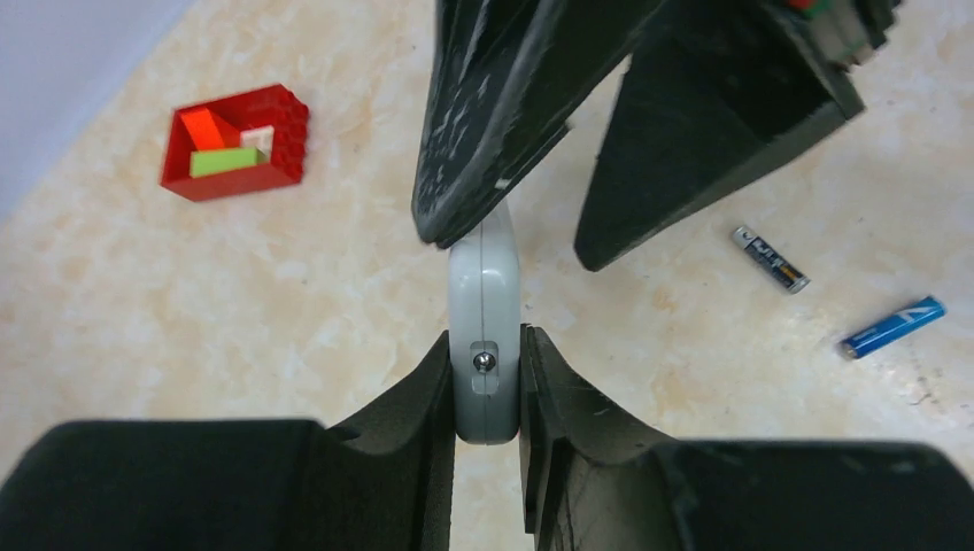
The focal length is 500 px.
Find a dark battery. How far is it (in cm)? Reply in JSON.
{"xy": [786, 274], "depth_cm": 24.5}
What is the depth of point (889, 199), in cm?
24.8
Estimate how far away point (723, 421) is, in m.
0.242
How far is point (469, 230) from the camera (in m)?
0.116
